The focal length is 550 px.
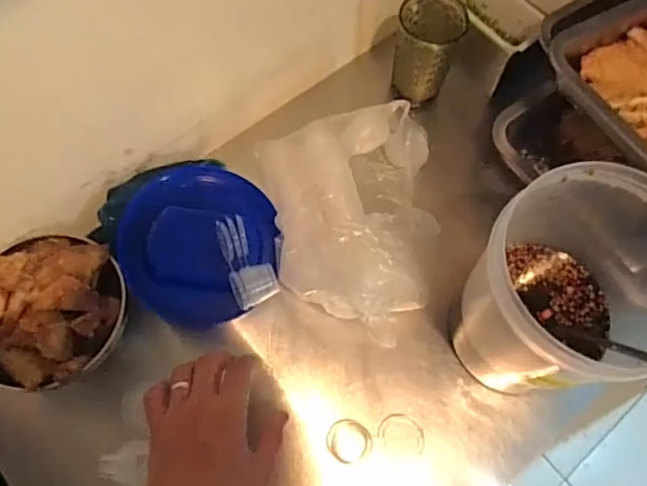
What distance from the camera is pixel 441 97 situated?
715 mm

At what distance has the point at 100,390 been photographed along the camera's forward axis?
0.652 meters

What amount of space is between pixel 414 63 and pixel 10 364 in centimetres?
51.5

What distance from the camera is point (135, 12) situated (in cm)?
49.5

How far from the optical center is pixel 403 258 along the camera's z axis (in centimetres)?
54.3

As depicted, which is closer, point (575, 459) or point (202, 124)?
point (202, 124)

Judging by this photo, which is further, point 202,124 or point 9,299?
point 202,124

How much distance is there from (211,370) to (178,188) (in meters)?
0.215

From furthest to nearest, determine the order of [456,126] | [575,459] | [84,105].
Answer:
[575,459]
[456,126]
[84,105]

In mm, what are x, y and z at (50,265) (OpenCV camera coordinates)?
(-267, 22, 548)

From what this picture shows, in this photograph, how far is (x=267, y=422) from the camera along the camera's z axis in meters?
0.451

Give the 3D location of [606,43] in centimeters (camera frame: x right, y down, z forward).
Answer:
(31.0, -21.8, 58.5)

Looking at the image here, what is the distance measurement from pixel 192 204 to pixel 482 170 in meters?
0.366

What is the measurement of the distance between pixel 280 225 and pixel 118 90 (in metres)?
0.201

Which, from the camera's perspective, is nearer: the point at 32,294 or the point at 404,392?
the point at 32,294

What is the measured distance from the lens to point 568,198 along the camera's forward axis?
584mm

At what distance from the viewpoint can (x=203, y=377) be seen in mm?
448

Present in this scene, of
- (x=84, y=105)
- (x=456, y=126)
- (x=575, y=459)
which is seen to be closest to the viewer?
(x=84, y=105)

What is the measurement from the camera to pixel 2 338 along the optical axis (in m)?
0.514

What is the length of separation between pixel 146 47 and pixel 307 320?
1.044 ft

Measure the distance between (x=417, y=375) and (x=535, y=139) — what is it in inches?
13.10

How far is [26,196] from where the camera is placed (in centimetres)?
53.6

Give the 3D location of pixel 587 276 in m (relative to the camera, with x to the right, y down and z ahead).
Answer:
(0.262, 0.034, 0.532)
